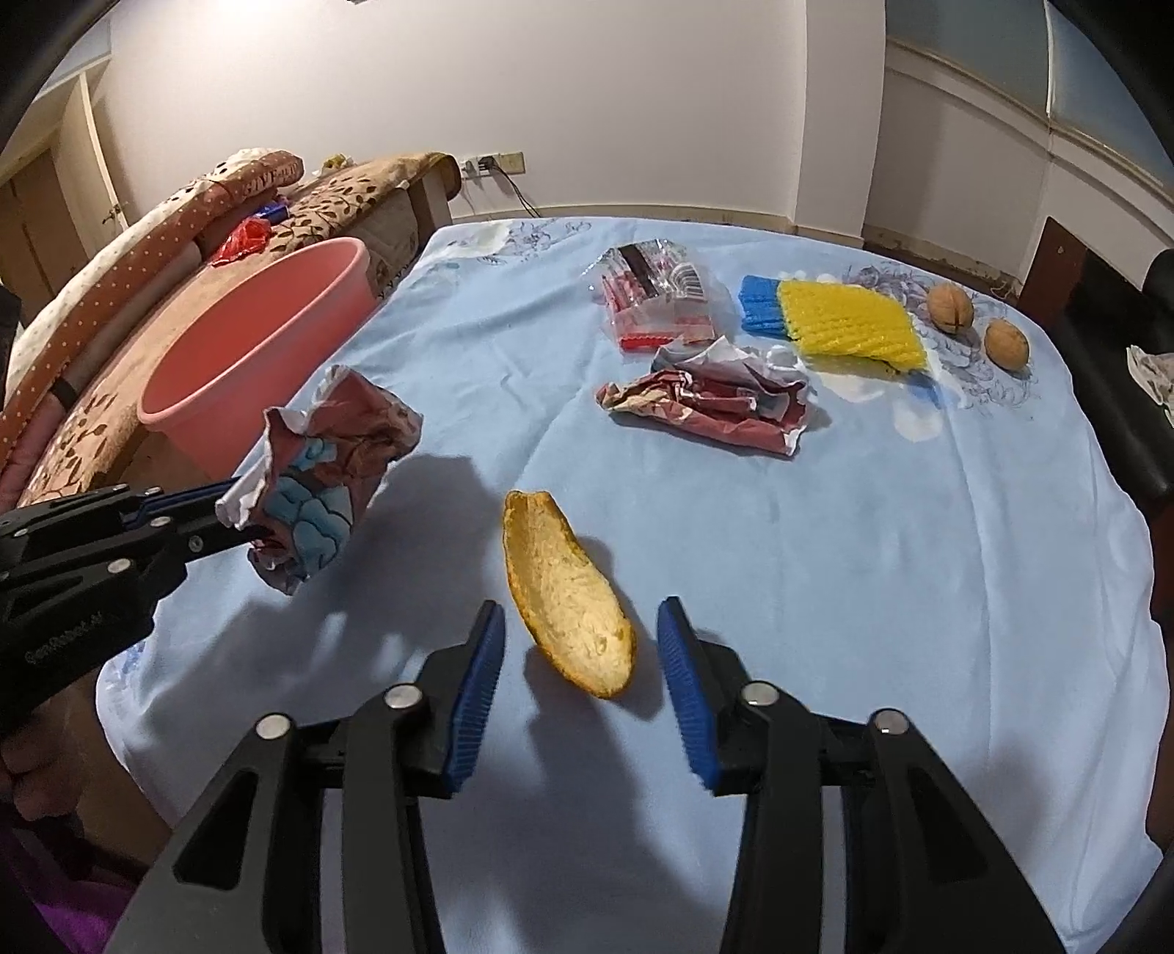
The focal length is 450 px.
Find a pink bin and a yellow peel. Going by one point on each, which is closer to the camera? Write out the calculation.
Pink bin: at (202, 412), depth ≈ 19.5 cm
Yellow peel: at (569, 607), depth ≈ 13.1 cm
Compare the depths: 13.1 < 19.5
Answer: yellow peel
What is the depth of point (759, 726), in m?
0.069
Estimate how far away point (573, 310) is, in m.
0.247
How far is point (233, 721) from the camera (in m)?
0.120
